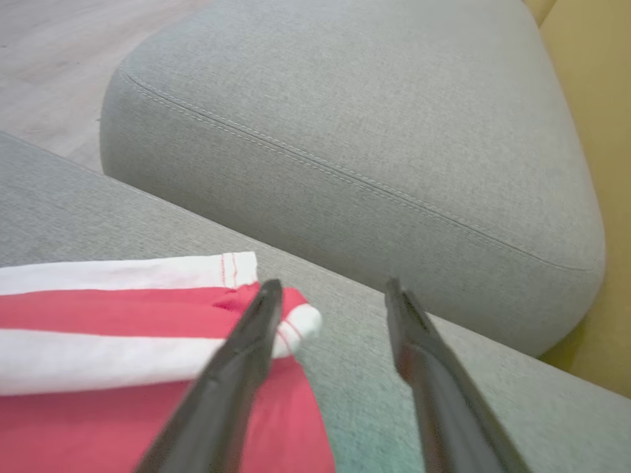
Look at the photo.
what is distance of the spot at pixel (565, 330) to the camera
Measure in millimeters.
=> 316 millimeters, roughly.
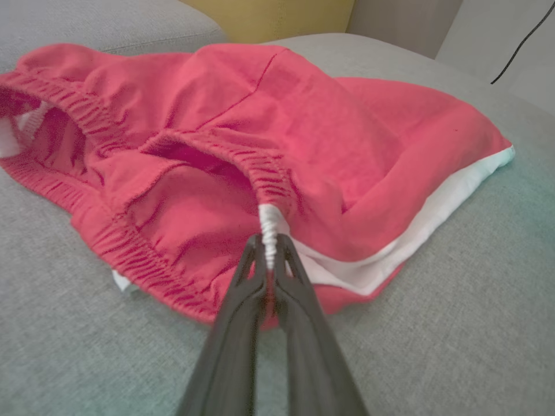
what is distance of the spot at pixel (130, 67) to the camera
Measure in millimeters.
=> 164 millimeters, roughly.
